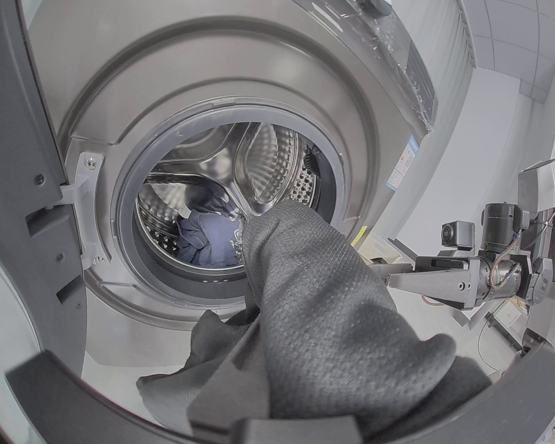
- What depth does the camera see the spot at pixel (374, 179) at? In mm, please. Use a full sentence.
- Measured from the camera, the spot at pixel (374, 179) is 281 mm away.
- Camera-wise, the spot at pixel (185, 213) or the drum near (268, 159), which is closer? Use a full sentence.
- Of the spot at pixel (185, 213) and the drum near (268, 159), the camera is closer to the spot at pixel (185, 213).
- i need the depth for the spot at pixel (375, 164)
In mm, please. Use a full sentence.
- The distance between the lens and the spot at pixel (375, 164) is 261 mm.
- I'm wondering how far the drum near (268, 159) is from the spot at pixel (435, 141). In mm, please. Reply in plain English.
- Straight-line distance, the spot at pixel (435, 141) to the drum near (268, 159): 1950 mm.
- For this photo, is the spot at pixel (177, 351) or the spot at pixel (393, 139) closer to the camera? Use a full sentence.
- When the spot at pixel (177, 351) and the spot at pixel (393, 139) are compared by distance to the camera, the closer is the spot at pixel (393, 139).
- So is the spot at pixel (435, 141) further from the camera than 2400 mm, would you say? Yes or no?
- no
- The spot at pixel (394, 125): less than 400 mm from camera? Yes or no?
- yes
